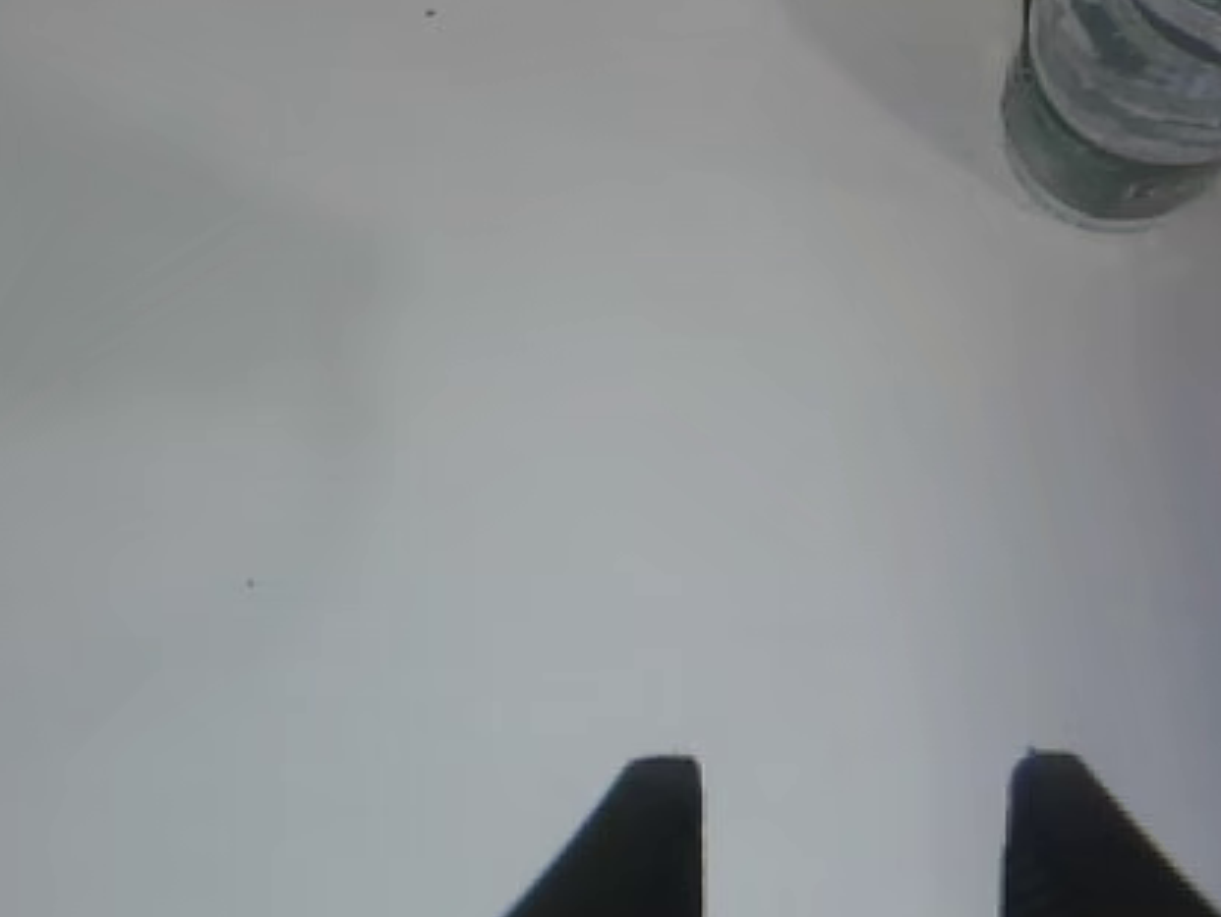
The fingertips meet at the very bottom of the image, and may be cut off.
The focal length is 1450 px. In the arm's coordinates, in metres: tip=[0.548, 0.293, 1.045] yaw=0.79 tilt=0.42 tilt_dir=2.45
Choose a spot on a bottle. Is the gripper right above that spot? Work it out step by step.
Bottle: pixel (1187, 4)
Going straight down, the gripper lands at: (876, 657)
Offset right in the image ≈ 0.054 m
Offset up in the image ≈ 0.125 m
Image right, in the arm's axes = (cos(yaw), sin(yaw)) = (cos(0.79), sin(0.79)) = (0.704, 0.710)
Image up, in the arm's axes = (-sin(yaw), cos(yaw)) = (-0.710, 0.704)
Move = offset right · image right + offset up · image up = 0.054 · (0.704, 0.710) + 0.125 · (-0.710, 0.704) = (-0.051, 0.126) m
Goal = tip + move = (0.548, 0.293) + (-0.051, 0.126) = (0.497, 0.419) m
Length of the move = √((-0.051)² + 0.126²) = 0.136 m
Lined up (within 0.02 m)? 0.136 ≥ 0.02, so no
